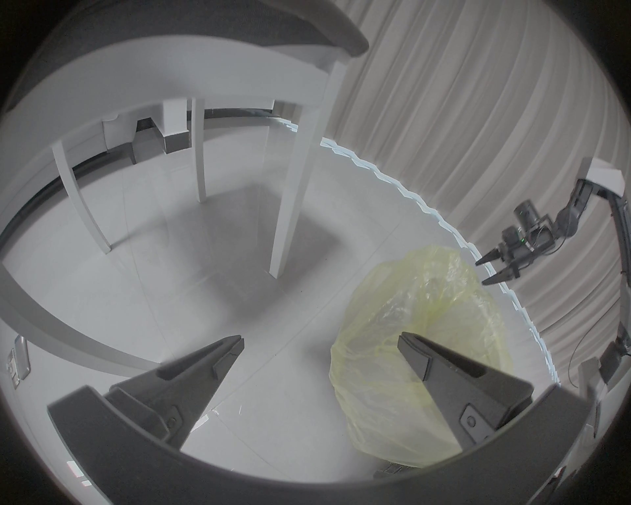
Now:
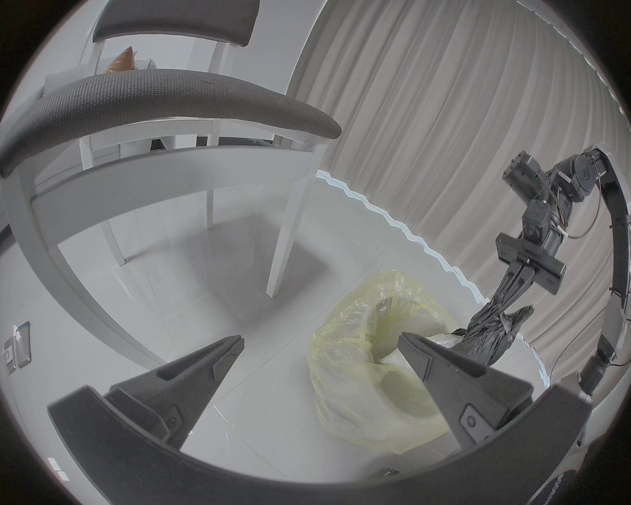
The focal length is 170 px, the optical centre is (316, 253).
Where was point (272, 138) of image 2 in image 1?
[272, 106]
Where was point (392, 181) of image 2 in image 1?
[405, 149]
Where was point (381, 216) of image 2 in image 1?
[393, 186]
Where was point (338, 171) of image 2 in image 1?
[344, 138]
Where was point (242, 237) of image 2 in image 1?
[240, 210]
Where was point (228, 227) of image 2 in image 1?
[224, 199]
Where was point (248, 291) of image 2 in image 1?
[249, 272]
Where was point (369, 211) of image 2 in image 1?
[380, 181]
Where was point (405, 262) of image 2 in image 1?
[421, 236]
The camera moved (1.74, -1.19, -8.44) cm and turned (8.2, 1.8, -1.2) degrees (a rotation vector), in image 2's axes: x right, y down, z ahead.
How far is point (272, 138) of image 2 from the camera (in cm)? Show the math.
Match in image 1: (272, 106)
Lens distortion: too large to triangulate
Estimated depth ≈ 177.3 cm
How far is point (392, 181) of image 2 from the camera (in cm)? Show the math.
Match in image 1: (405, 149)
Lens distortion: too large to triangulate
Estimated depth ≈ 122.7 cm
